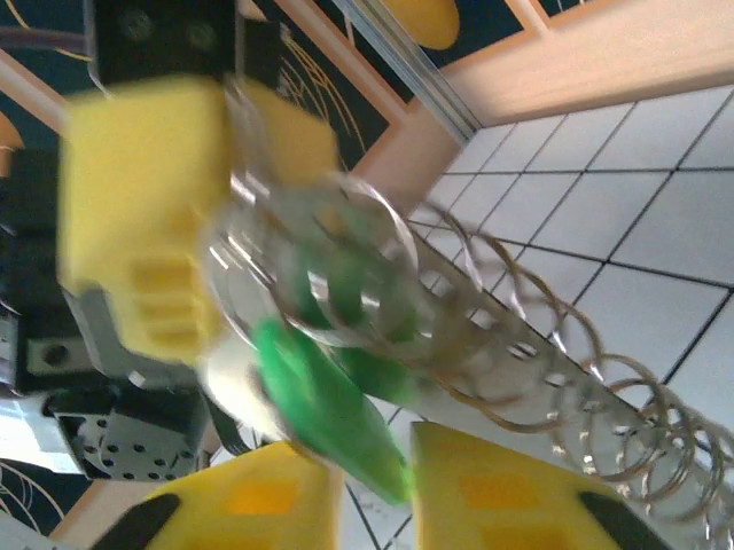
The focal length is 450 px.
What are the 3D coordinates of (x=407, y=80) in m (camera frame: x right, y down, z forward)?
(0.068, -0.331, 0.751)

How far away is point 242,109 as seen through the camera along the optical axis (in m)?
0.07

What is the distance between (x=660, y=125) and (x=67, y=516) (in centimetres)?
96.1

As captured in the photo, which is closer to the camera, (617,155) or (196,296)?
(196,296)

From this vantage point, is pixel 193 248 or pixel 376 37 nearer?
pixel 193 248

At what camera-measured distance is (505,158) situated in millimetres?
622

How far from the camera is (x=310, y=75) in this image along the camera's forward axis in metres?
0.71

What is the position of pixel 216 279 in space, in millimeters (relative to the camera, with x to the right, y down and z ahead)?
(-24, 0, 72)

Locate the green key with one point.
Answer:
(327, 401)

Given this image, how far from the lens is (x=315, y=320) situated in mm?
69

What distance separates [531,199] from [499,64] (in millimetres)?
235

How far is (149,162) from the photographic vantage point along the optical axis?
6.8 centimetres

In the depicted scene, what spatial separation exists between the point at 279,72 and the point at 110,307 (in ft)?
0.36

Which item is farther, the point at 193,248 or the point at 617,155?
the point at 617,155

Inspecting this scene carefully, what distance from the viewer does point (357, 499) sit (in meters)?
0.42

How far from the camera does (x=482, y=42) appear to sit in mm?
612

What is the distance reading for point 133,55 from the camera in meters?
0.13

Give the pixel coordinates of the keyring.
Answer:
(379, 264)

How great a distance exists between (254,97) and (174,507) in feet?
0.19
